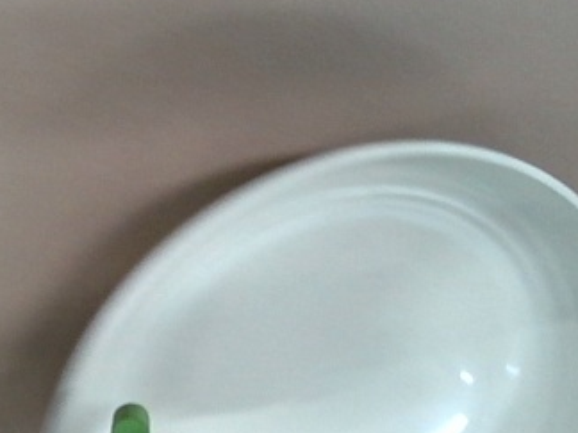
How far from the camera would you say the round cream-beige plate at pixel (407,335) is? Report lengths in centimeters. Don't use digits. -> Twenty-three centimetres
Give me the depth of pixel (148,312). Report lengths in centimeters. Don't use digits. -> Nineteen centimetres
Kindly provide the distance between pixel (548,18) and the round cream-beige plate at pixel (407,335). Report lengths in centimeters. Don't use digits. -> Eleven centimetres
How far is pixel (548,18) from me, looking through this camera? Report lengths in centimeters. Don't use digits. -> Twenty-two centimetres
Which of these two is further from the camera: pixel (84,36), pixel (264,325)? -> Pixel (264,325)
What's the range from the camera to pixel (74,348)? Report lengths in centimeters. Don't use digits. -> Nineteen centimetres
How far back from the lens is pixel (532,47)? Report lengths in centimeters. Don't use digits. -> Twenty-two centimetres
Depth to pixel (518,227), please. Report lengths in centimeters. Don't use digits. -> Twenty-two centimetres
